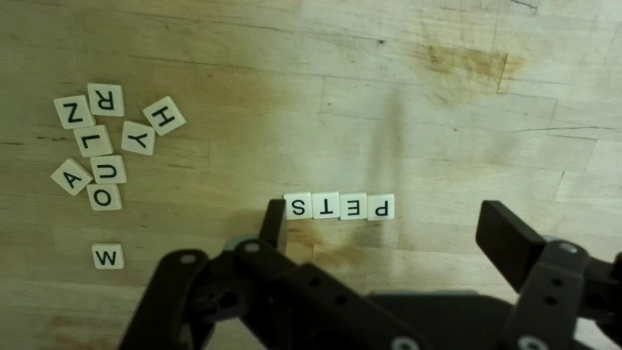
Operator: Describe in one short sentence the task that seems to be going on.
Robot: A robot gripper seems to be arranging letter tiles to spell a word.
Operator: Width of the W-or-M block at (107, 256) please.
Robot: Roughly 0.020m.
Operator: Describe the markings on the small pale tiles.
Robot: Single black capital letters
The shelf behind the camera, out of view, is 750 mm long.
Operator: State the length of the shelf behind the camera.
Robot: 750 mm
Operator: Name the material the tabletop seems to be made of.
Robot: Wood
